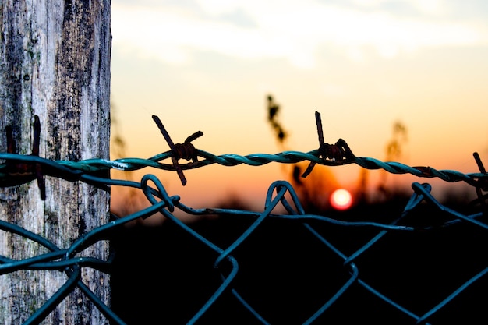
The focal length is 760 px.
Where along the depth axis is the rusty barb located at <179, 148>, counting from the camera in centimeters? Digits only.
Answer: 38.5
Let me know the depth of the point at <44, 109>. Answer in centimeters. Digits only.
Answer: 35.6
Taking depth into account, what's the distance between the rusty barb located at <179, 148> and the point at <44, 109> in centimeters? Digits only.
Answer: 7.0
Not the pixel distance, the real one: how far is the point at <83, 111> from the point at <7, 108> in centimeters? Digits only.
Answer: 3.5
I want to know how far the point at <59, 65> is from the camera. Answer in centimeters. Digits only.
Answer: 35.9
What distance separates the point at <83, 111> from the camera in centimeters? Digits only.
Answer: 36.4
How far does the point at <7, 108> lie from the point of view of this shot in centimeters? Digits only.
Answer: 35.3
